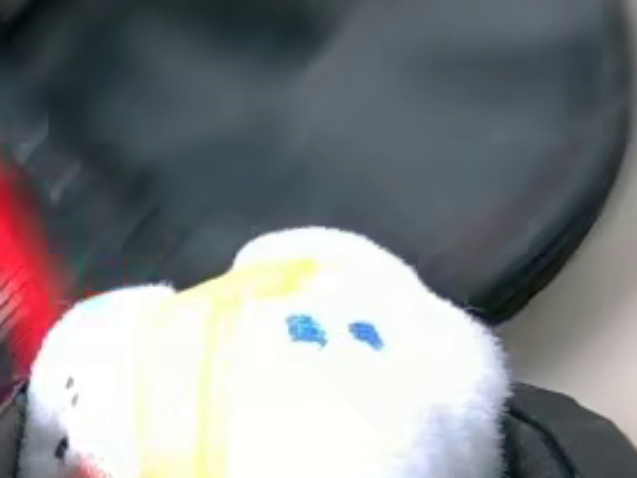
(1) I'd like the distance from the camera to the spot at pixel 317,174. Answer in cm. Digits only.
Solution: 22.5
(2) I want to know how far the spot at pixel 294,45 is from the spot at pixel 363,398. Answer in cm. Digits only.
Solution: 17.8
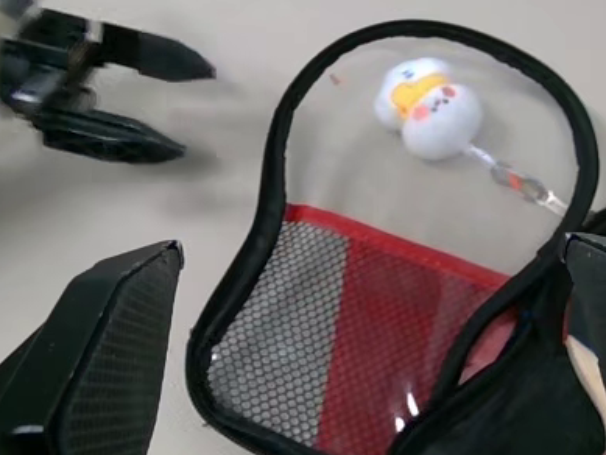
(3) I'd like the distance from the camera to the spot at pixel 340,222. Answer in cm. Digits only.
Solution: 33.3
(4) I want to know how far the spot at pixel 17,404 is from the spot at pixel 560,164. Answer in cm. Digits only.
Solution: 35.1
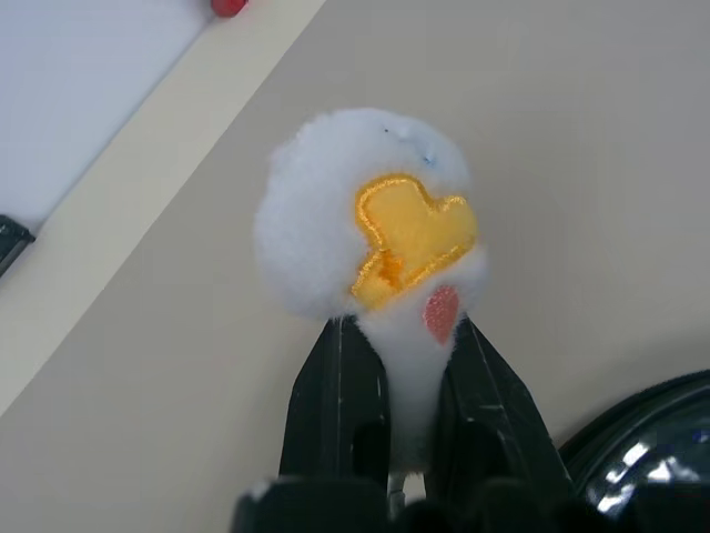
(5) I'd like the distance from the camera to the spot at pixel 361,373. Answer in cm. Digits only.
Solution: 6.5
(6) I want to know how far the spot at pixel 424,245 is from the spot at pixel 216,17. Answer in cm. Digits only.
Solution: 63.4
